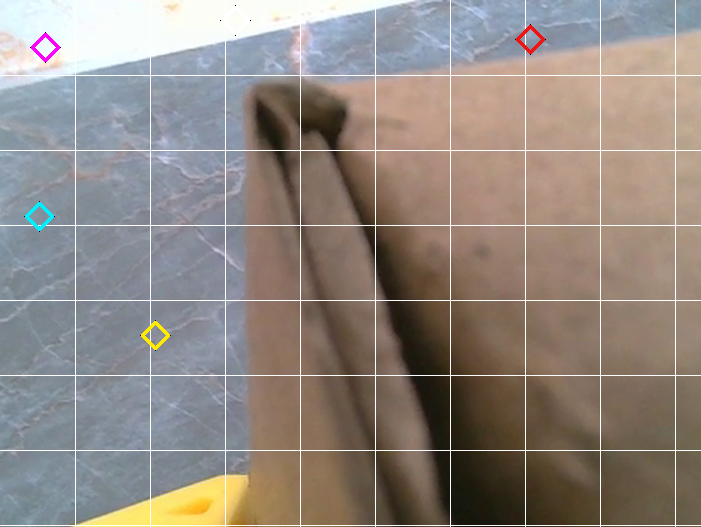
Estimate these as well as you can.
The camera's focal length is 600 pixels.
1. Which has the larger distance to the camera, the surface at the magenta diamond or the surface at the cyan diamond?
The surface at the magenta diamond is further.
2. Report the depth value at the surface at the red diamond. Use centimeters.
Somewhere near 30.5 cm.
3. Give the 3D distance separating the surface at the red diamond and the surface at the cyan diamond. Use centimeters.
I get 24.1 cm.
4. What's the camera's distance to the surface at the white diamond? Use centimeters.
Estimated at 27.8 cm.
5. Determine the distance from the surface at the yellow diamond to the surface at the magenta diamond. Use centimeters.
I get 14.5 cm.
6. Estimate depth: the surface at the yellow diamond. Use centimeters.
Around 18.4 cm.
